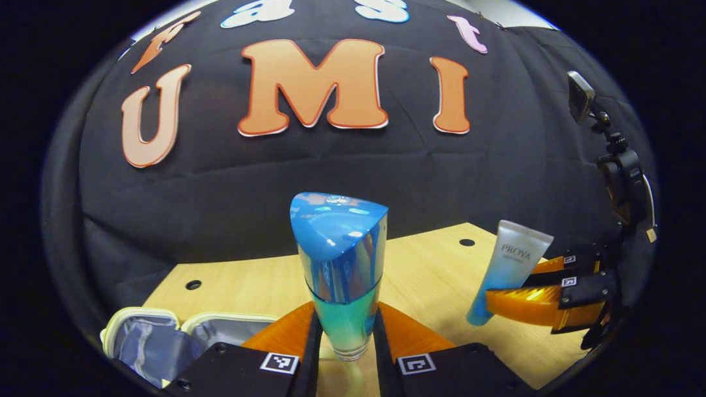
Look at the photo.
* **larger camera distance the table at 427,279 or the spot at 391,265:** the spot at 391,265
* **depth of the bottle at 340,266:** 0.068 m
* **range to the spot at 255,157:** 0.474 m
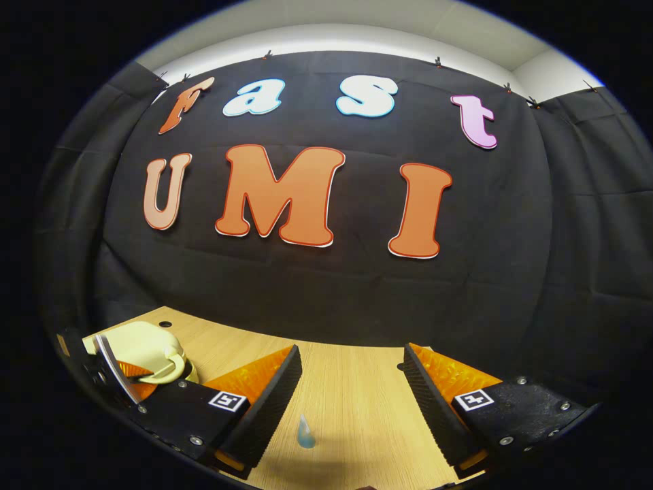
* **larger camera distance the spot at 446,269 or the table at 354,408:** the spot at 446,269
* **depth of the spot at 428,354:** 0.112 m
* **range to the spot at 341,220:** 0.585 m
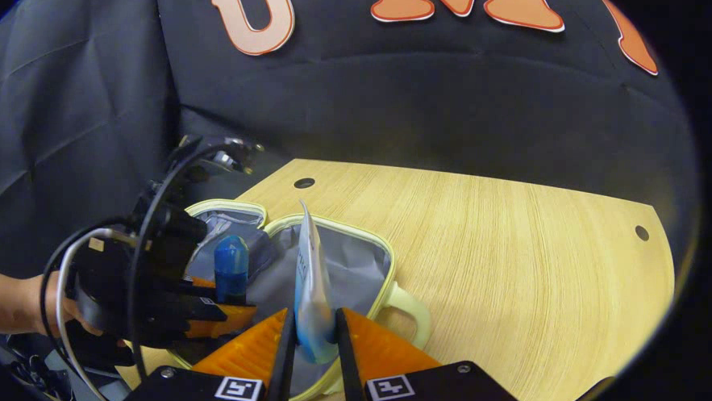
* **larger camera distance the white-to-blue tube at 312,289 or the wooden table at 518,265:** the wooden table
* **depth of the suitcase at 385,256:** 0.324 m
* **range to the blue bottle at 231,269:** 0.219 m
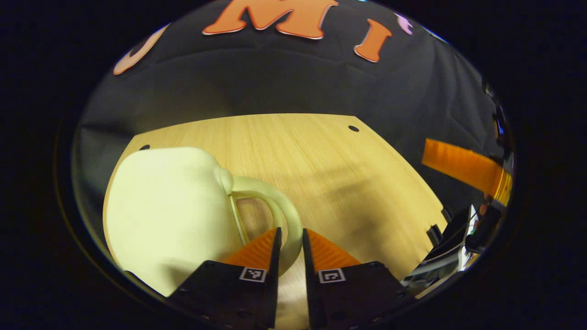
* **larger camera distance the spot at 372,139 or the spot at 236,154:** the spot at 372,139
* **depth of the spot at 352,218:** 0.302 m
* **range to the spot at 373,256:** 0.230 m
